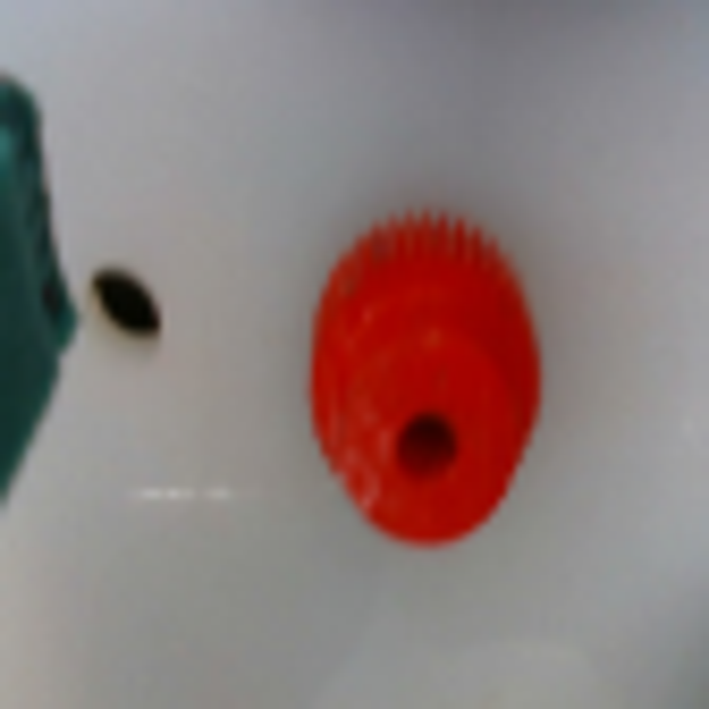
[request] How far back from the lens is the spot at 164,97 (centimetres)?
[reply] 19.7
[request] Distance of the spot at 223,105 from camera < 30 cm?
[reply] Yes.
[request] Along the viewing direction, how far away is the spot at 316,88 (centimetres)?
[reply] 19.5
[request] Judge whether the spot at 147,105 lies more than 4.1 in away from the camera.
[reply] Yes.
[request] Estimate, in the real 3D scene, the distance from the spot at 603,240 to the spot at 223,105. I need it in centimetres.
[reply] 13.5
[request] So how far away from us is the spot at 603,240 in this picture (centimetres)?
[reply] 20.7
